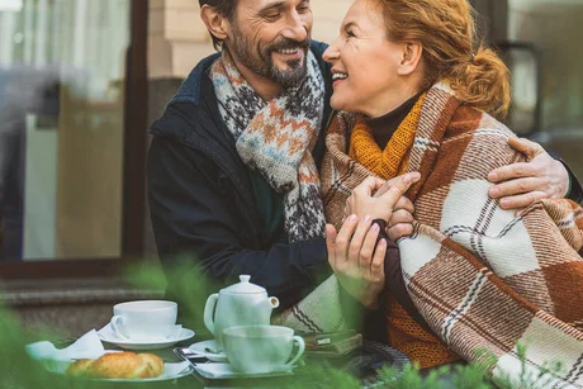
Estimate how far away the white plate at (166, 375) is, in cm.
169.2
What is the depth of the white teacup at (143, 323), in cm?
206.6
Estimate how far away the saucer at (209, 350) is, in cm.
198.0
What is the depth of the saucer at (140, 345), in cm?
204.1
